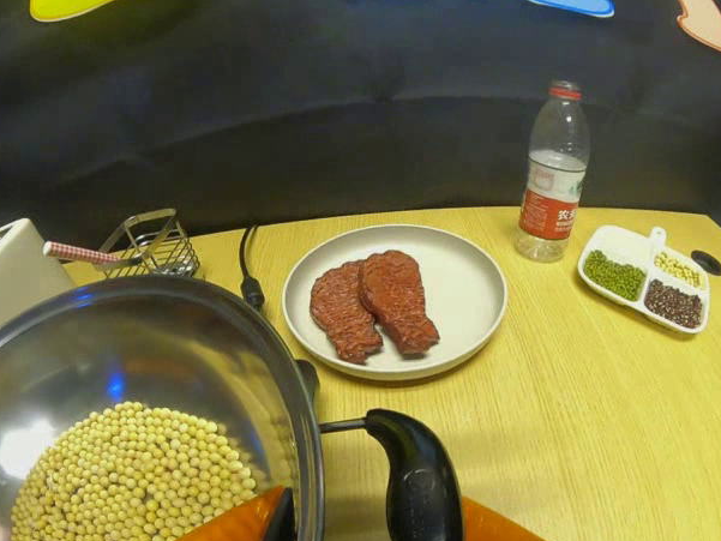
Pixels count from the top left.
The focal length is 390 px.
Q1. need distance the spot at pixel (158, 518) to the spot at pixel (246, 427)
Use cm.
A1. 7.4 cm

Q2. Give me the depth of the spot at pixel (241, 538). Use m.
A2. 0.079 m

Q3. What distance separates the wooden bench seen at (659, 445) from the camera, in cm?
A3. 20.3 cm

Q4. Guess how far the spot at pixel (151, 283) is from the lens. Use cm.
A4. 18.4 cm

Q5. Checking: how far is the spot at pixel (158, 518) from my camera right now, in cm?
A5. 13.1 cm

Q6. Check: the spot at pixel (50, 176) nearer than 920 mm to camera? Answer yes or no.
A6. yes

